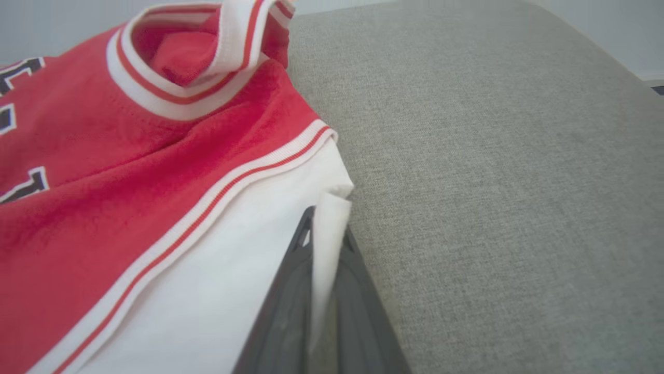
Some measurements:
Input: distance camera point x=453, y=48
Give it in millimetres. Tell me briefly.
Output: Somewhere near 185 mm.
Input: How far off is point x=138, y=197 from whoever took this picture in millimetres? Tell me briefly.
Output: Roughly 107 mm.
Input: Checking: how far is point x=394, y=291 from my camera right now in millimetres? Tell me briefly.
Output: Maybe 95 mm.
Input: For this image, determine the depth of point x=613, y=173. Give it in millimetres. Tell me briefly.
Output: Estimated at 123 mm.
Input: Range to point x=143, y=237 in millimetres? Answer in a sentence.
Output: Its depth is about 100 mm.
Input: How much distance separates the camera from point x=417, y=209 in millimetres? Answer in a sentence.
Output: The camera is 112 mm from point x=417, y=209.
